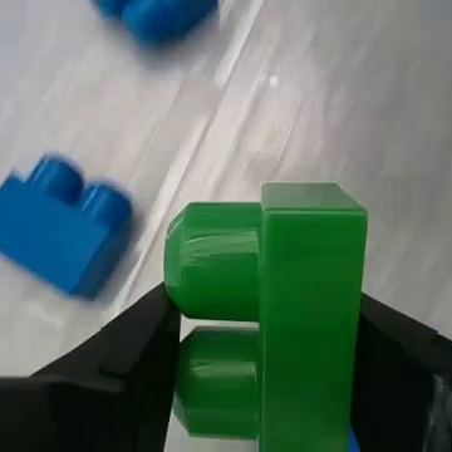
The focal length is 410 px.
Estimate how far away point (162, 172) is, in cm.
23.2
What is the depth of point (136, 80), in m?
0.249
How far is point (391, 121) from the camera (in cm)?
23.0
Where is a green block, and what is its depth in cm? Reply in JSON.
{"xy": [265, 259], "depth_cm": 7.9}
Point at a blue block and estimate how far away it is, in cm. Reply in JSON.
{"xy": [53, 224], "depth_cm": 19.4}
